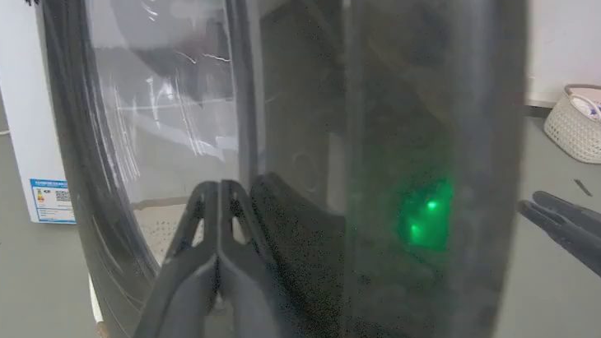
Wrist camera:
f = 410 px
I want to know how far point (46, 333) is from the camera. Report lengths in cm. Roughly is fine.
54
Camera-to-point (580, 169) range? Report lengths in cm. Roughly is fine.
135
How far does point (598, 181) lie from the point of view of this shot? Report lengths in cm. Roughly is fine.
133
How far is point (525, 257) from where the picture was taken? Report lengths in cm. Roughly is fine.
100
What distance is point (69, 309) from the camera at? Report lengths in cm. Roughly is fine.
58
